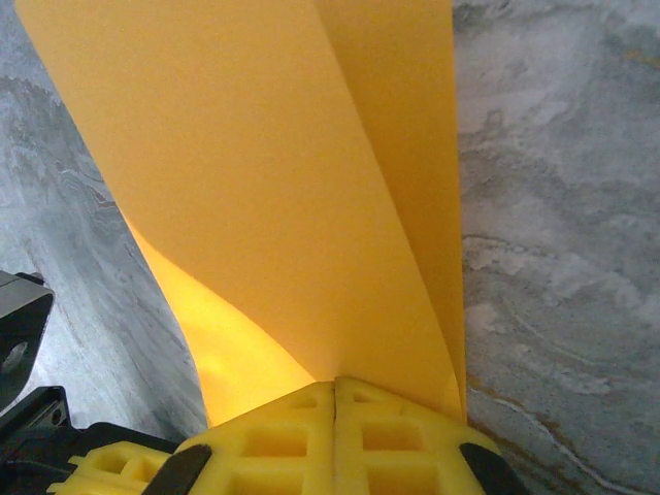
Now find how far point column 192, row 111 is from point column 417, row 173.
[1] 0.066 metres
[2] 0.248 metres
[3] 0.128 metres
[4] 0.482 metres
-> 1
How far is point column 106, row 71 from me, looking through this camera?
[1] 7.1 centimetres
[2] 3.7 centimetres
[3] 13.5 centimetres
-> 3
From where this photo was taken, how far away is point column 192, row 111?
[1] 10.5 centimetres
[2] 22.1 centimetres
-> 1
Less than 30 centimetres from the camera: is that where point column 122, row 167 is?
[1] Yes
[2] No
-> 1
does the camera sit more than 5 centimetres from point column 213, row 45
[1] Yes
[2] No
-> 1
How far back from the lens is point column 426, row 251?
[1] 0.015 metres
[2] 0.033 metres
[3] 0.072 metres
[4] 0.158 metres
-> 3
